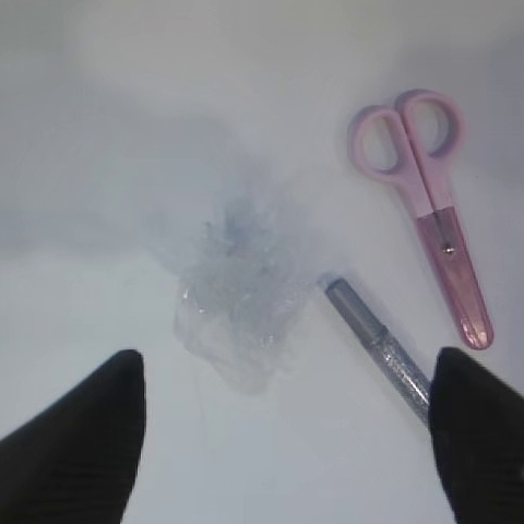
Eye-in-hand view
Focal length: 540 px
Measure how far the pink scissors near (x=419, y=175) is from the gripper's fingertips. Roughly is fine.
roughly 6 inches
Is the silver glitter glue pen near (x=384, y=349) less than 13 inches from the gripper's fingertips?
yep
